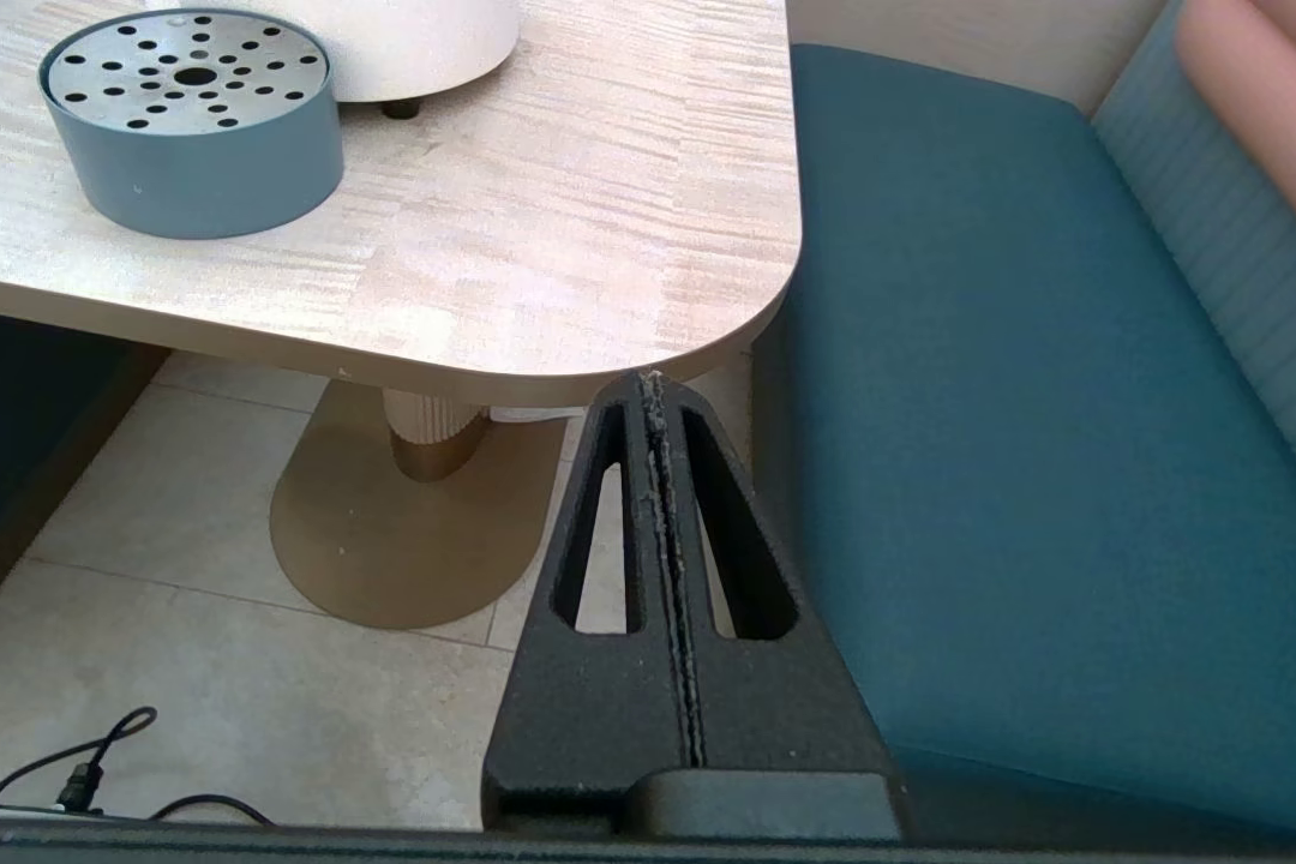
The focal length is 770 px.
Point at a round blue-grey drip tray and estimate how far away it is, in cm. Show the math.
Position in the image: (185, 88)
Edges: (63, 143), (334, 102)
Apparent size = √((334 - 63)² + (143 - 102)²) = 274 px
True size ≈ 11.1 cm
Depth = focal length · true size / apparent size = 770 · 11.1 / 274 = 31.2 cm
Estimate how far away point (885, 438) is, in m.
0.737
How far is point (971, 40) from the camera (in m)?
1.242
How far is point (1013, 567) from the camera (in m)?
0.659
